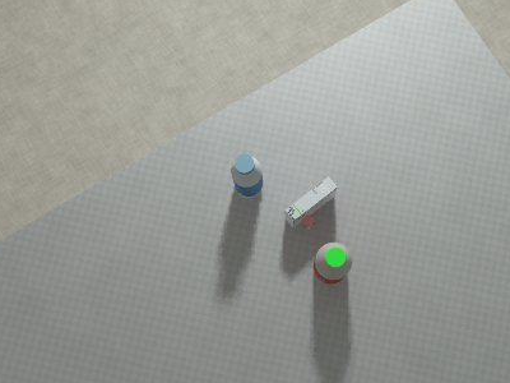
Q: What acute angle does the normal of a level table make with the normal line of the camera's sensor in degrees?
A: 14°
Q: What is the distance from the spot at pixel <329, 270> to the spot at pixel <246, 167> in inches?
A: 8 inches
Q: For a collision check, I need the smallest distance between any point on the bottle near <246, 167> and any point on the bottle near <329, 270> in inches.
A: 6 inches
